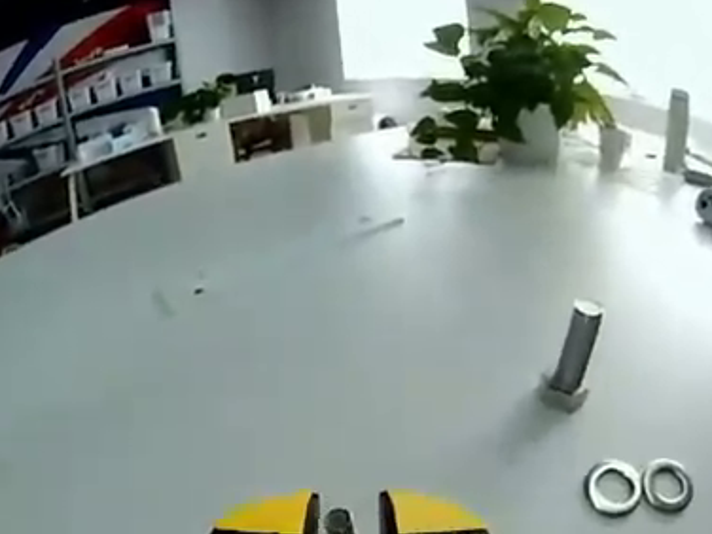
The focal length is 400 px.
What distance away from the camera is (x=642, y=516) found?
0.438 ft

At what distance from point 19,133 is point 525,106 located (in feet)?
15.037

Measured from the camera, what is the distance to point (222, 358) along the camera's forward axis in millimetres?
282

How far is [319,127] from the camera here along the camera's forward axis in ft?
9.960

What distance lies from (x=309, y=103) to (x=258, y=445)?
291.3cm

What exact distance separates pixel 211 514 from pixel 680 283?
1.521 feet

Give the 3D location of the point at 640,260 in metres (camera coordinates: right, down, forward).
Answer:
(0.322, -0.017, 0.369)

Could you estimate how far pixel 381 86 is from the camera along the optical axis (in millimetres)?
3410

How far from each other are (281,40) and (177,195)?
444.6cm

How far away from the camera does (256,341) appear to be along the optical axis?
0.979 feet

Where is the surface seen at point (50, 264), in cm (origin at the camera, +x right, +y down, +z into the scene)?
(-52.0, -2.1, 53.7)

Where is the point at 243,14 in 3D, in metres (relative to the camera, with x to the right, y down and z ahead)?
(-1.228, -2.929, 3.775)

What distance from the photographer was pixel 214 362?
0.279m

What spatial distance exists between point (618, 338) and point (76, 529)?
39.2 centimetres

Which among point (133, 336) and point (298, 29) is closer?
point (133, 336)

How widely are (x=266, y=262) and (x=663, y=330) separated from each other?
39.6 centimetres

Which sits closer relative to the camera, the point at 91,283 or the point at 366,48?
the point at 91,283

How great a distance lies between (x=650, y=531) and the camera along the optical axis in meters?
0.124

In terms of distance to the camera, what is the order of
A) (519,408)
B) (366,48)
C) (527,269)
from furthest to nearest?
(366,48)
(527,269)
(519,408)

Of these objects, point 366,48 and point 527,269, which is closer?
point 527,269

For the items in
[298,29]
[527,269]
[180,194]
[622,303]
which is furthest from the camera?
[298,29]

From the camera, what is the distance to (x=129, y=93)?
3446mm

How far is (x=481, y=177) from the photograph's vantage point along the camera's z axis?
0.665 metres
